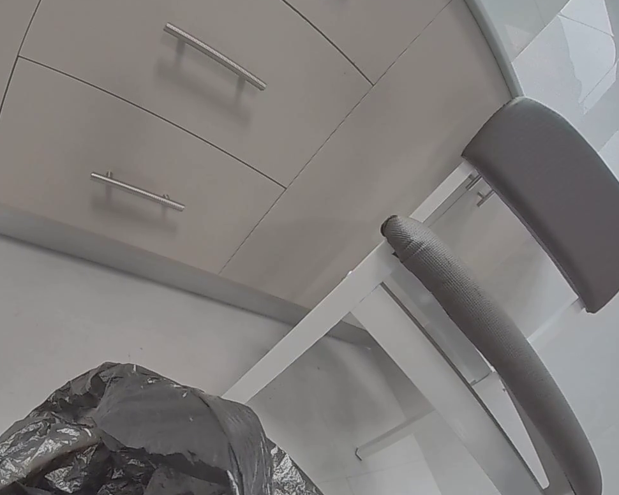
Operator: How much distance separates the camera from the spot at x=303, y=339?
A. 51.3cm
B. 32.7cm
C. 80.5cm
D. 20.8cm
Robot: B
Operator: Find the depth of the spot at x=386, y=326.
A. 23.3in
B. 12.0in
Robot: B
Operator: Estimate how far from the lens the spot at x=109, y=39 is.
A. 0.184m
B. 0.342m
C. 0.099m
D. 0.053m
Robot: B
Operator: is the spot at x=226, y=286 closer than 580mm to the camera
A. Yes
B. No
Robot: B
